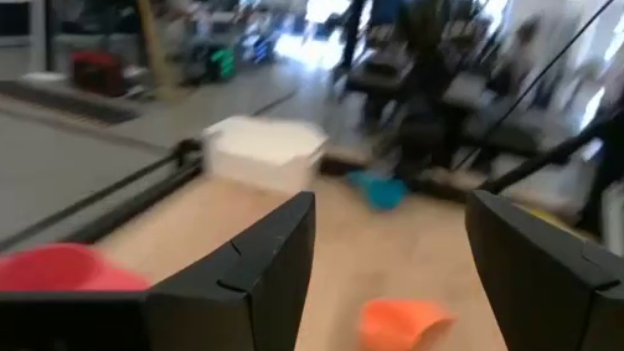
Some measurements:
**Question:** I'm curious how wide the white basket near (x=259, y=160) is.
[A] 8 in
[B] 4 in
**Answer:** [A]

